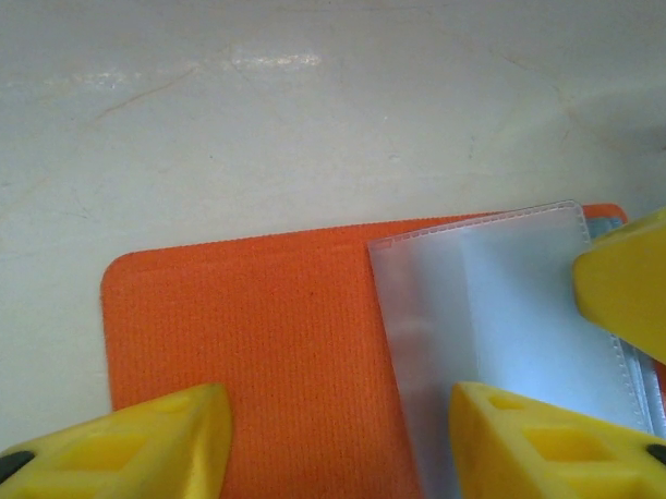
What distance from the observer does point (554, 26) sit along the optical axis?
13.4 centimetres

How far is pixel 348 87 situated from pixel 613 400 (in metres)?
0.106

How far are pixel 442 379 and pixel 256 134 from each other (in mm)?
74

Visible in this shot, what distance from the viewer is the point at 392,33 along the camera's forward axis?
0.117 metres

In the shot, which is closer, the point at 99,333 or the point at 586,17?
the point at 99,333

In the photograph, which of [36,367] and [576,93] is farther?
[576,93]

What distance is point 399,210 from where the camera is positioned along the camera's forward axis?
11.3 cm

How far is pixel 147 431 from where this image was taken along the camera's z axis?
71 millimetres

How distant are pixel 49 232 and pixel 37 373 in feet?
0.095

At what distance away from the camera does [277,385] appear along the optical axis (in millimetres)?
98

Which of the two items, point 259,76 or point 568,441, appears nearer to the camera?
point 568,441

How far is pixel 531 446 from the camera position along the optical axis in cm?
6.4

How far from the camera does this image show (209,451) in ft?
0.272

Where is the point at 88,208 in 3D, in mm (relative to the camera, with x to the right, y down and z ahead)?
(-53, -9, 92)

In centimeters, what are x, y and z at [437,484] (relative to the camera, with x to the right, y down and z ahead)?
(2.5, 5.6, 10.2)

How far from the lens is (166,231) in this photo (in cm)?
9.6

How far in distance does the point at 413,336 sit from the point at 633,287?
4.6cm
